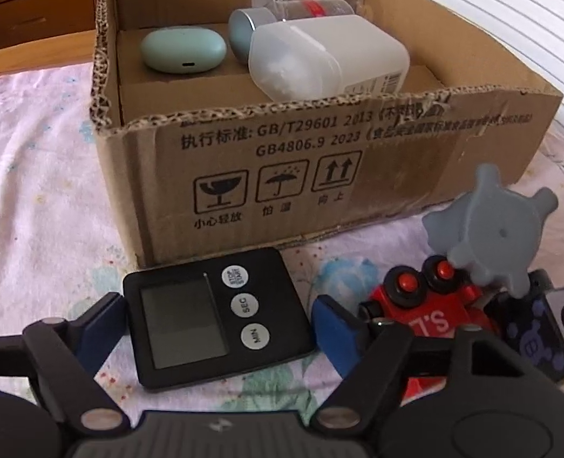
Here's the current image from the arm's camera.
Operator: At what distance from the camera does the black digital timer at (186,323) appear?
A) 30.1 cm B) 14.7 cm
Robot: B
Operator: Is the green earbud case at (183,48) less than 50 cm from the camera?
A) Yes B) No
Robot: A
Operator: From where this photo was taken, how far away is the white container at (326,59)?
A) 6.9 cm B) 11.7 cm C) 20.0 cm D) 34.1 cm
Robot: C
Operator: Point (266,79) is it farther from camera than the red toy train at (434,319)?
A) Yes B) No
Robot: A
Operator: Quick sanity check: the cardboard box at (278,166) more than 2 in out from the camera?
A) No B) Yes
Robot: B
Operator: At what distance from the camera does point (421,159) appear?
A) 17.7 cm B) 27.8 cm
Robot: A
